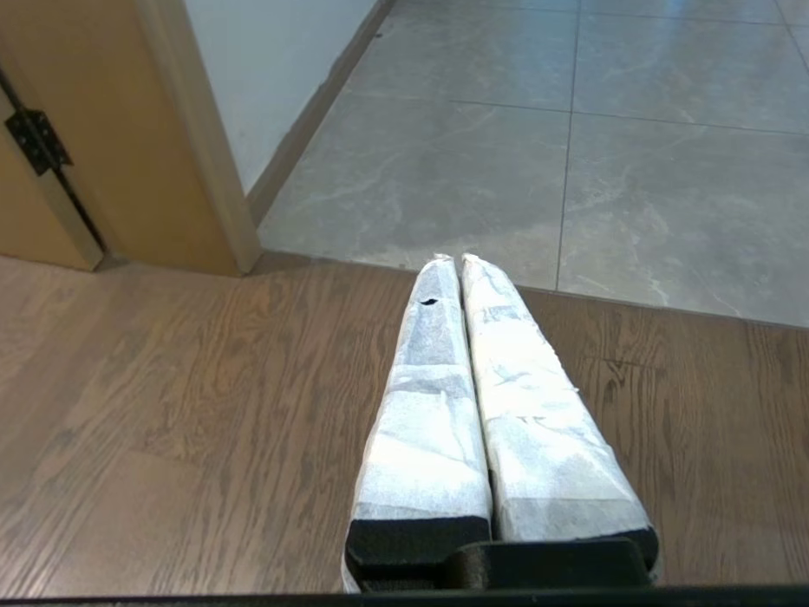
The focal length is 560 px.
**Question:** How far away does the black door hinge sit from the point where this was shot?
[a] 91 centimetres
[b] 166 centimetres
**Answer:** a

